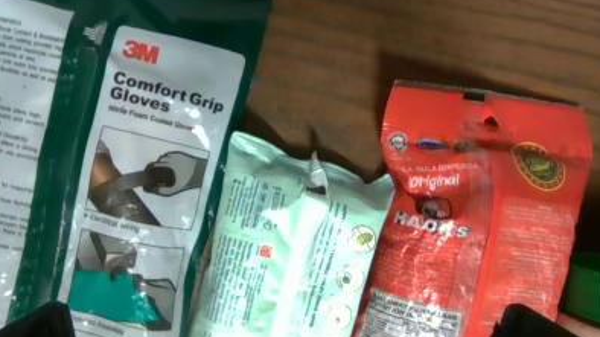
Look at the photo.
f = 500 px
- what is distance of the point at 181,151 to the camera
Roughly is fine. Spell it out.
- Twenty-three centimetres.
- Checking: how far is the point at 343,25 from the point at 367,141? Roughly is fine. Spell it out.
- Six centimetres.
- Quick one: depth of the point at 293,19? Roughly is fine. Spell it out.
- Twenty-four centimetres.
- What is the Euclidean distance between the point at 293,19 and the point at 491,282? Roughly is fine. Spell it out.
- Sixteen centimetres.
- how far away is the point at 491,282 from the camera in this shot
Roughly is fine. Spell it out.
- Twenty-three centimetres.
